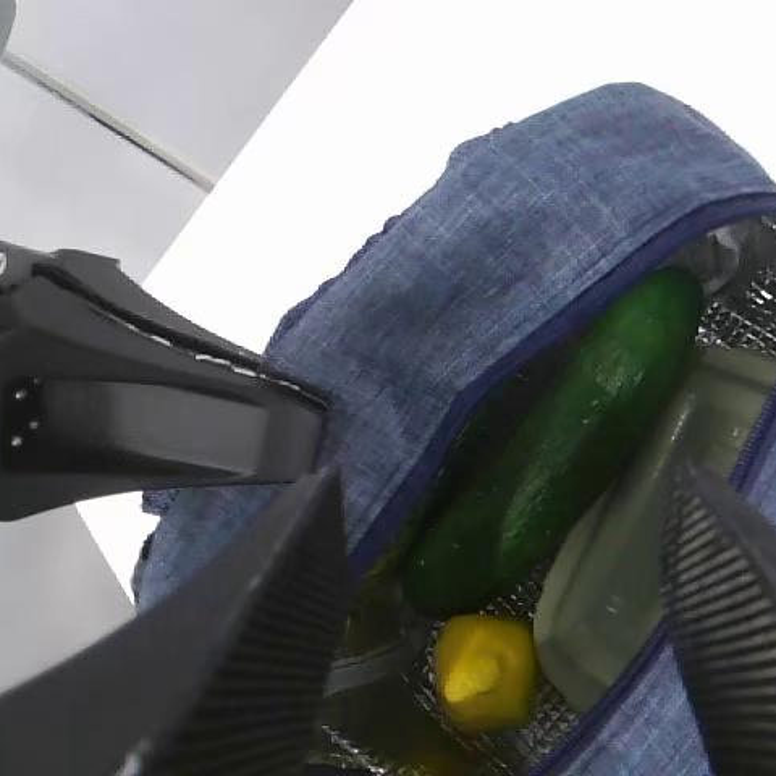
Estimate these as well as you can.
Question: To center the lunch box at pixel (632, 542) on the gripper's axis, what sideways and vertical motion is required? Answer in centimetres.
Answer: 3.9 right, then 6.5 down

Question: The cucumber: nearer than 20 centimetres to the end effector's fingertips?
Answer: Yes.

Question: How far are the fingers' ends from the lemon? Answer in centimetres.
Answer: 13.3

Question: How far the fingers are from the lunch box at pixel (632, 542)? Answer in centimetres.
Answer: 11.0

